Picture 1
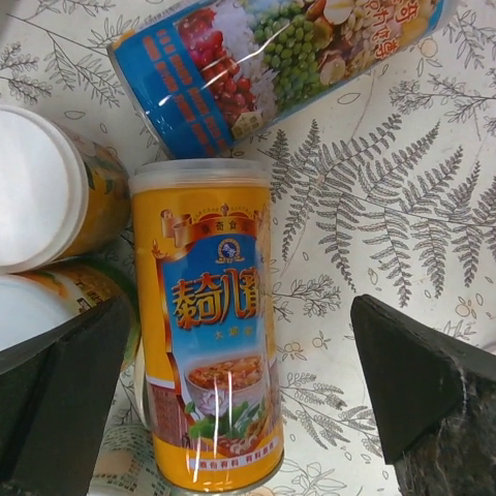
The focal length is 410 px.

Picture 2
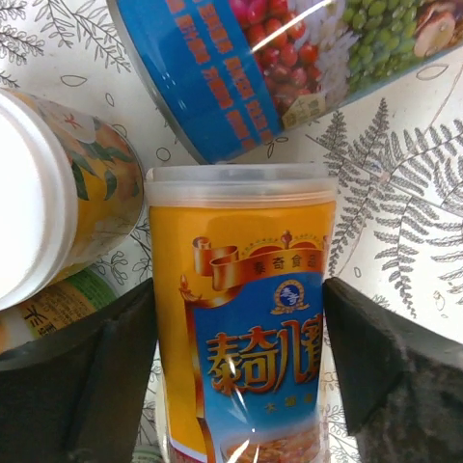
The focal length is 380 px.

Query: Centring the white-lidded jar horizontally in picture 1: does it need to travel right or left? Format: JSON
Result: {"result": "right"}
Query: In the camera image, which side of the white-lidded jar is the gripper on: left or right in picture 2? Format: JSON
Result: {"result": "right"}
